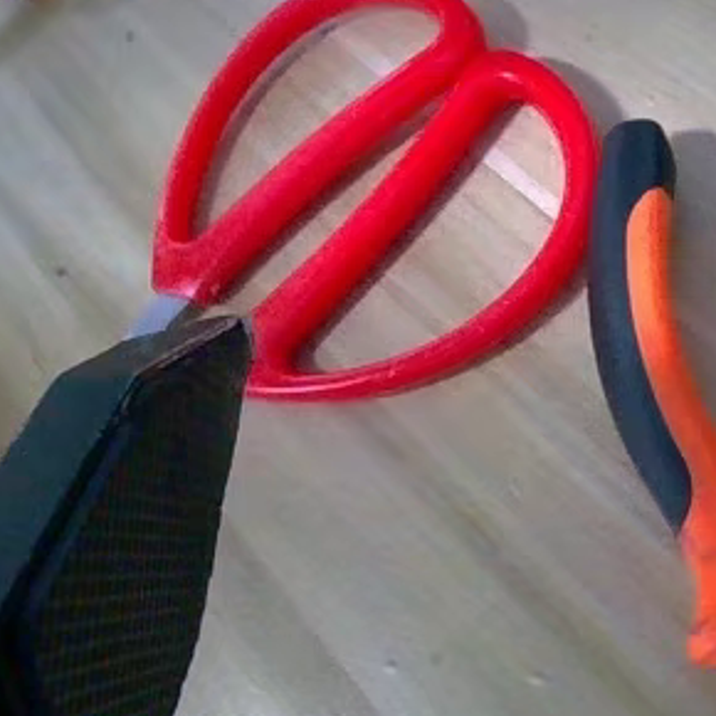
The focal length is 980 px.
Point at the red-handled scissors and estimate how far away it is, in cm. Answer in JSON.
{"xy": [472, 82], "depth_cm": 18.5}
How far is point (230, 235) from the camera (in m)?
0.19
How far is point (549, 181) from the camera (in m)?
0.18
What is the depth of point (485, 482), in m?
0.16
